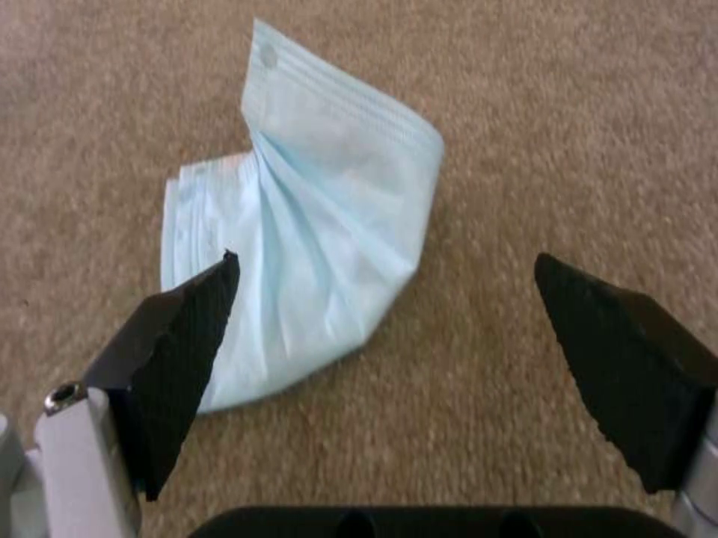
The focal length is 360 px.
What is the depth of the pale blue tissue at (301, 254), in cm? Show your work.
Actual size: about 11.2 cm
Edges: (166, 182), (392, 303)
Size in the image = sqrt((392 - 166)^2 + (303 - 182)^2) = 256 px
Distance = focal length * actual size / size in the image = 360 * 11.2 / 256 = 15.7 cm
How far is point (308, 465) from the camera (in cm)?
12.5
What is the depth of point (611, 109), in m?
0.191
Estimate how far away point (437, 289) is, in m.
0.151
